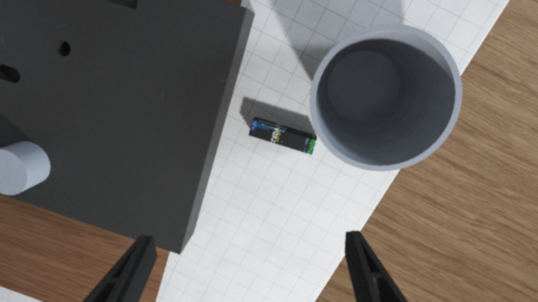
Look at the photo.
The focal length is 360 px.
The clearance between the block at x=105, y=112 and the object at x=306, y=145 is 2.2 cm.
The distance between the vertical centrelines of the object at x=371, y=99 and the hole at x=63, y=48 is 21.0 cm.
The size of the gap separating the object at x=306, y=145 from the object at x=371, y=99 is 1.7 cm.
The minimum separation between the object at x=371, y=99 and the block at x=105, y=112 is 5.5 cm.
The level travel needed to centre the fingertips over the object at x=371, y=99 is 7.7 cm.
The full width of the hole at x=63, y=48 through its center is 1.1 cm.
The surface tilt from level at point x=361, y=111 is 0 deg.
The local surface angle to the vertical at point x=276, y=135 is 90 deg.
